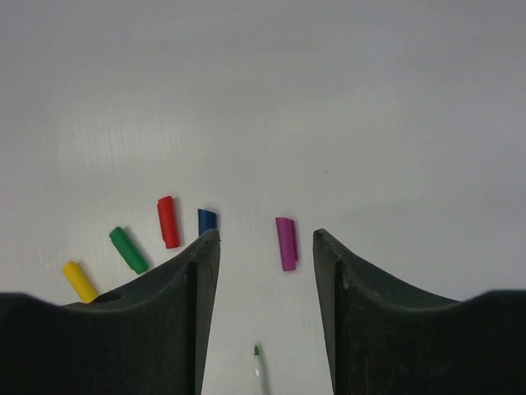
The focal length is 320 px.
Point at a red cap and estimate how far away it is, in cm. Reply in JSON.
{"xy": [165, 205], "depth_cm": 26.1}
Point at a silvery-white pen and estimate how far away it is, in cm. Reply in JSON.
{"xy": [258, 364], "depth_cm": 25.3}
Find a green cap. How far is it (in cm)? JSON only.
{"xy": [121, 240], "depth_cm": 26.1}
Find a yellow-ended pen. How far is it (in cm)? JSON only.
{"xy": [71, 271], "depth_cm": 26.5}
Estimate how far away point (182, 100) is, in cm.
26.8
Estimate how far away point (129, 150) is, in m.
0.272
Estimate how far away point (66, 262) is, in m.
0.274
